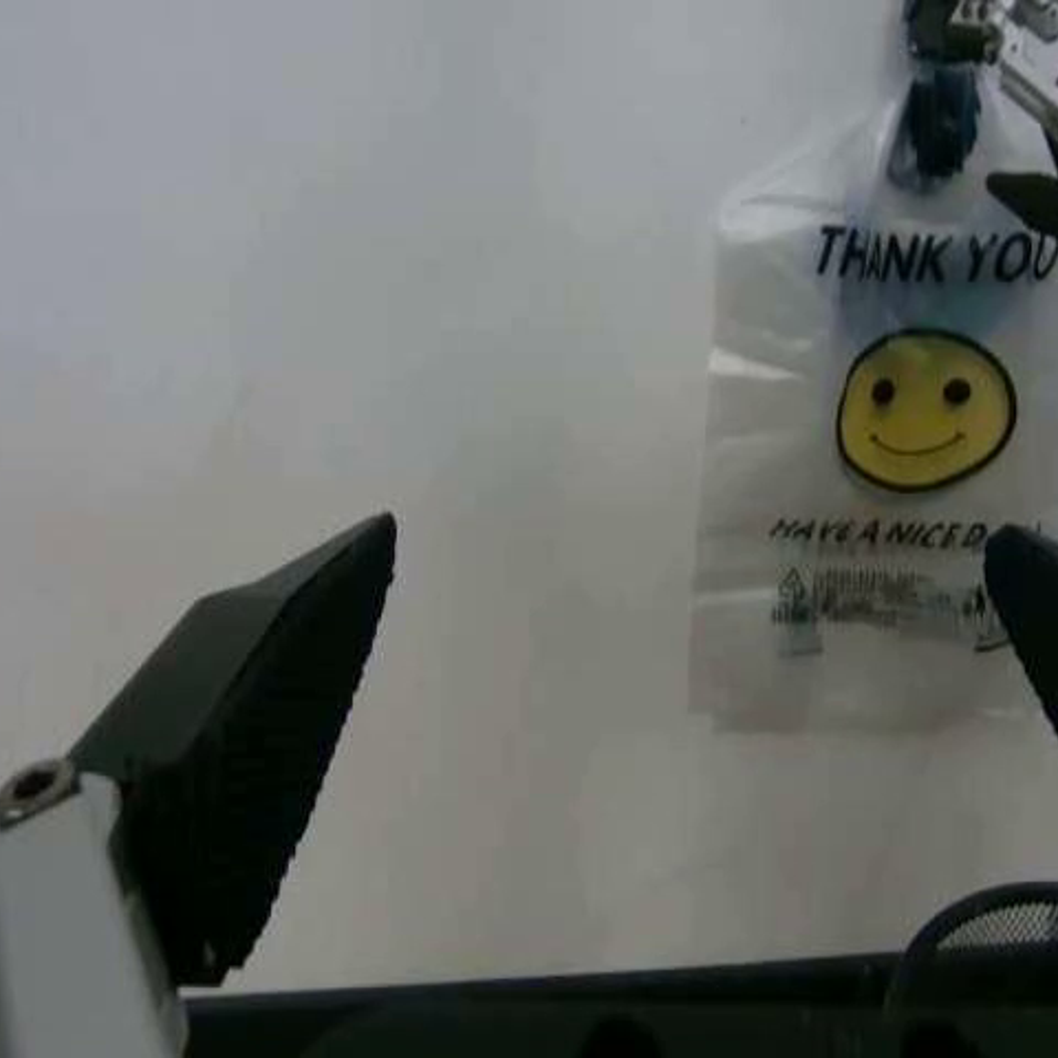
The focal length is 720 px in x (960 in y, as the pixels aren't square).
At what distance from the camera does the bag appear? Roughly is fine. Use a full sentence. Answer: As far as I can tell, the bag is 478 mm from the camera.
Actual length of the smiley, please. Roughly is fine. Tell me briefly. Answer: The longest visible dimension of the smiley is 126 mm.
